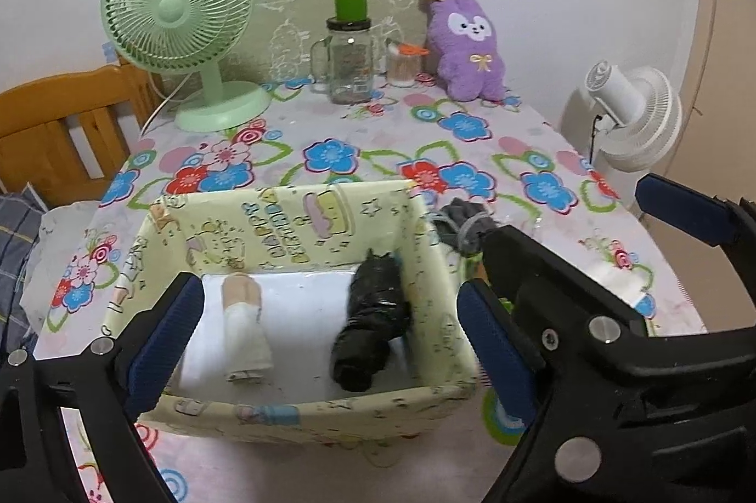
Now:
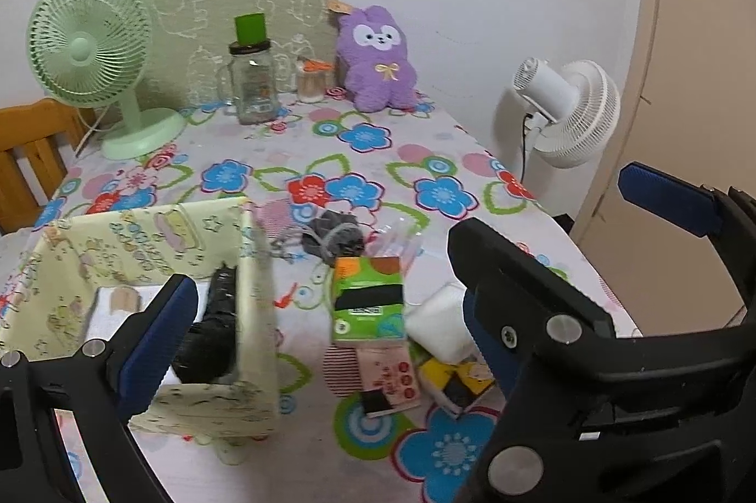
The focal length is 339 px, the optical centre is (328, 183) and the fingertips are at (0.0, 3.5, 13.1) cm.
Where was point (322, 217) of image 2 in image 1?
[454, 205]
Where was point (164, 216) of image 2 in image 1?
[315, 197]
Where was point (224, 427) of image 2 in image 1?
[399, 429]
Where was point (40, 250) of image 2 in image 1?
[146, 233]
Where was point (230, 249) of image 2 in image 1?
[381, 236]
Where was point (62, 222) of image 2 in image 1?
[173, 200]
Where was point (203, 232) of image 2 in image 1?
[358, 216]
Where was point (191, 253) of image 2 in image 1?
[336, 239]
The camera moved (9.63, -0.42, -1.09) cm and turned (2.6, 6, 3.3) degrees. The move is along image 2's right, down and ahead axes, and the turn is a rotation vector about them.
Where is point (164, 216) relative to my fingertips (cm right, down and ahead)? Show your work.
Match in image 1: (315, 197)
Lens distortion: too large to triangulate
Estimated depth ≈ 24.2 cm
Right of the camera ≈ -12.8 cm
Down from the camera ≈ 2.6 cm
From the fingertips = (right, down, depth) - fingertips = (-12.8, 2.6, 24.2) - (0.0, 3.5, 13.1) = (-12.8, -0.9, 11.1) cm
Between the fingers? no
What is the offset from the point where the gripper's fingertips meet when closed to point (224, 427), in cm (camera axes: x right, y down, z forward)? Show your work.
Match in image 1: (399, 429)
Lens distortion: too large to triangulate
Estimated depth ≈ 15.8 cm
Right of the camera ≈ -6.3 cm
Down from the camera ≈ 14.7 cm
From the fingertips = (right, down, depth) - fingertips = (-6.3, 14.7, 15.8) - (0.0, 3.5, 13.1) = (-6.3, 11.2, 2.7) cm
Between the fingers? no
